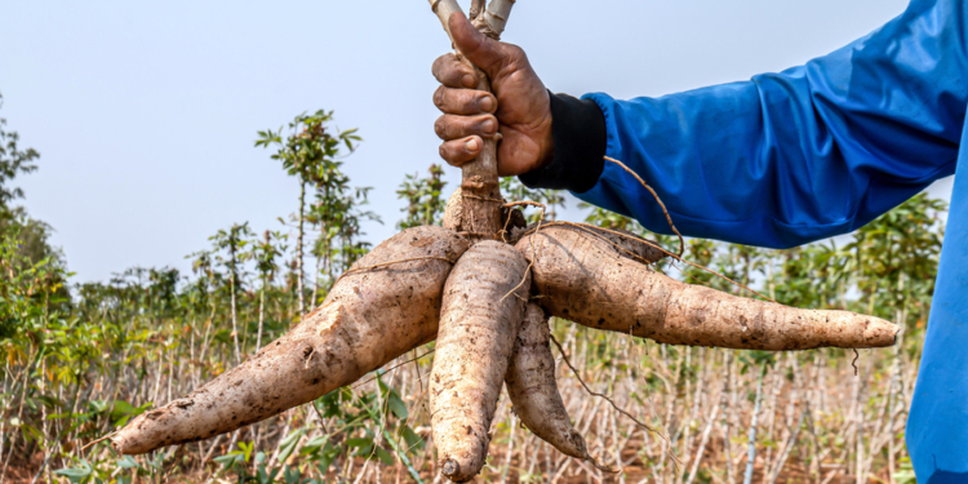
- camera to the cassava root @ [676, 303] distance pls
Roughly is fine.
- It's about 0.73m away.
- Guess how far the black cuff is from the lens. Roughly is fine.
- It's about 0.75m away.
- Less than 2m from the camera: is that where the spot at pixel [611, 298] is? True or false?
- true
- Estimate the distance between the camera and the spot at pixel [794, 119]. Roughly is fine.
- It's roughly 0.78m from the lens.
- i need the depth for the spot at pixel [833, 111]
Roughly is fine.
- Depth: 0.78m.
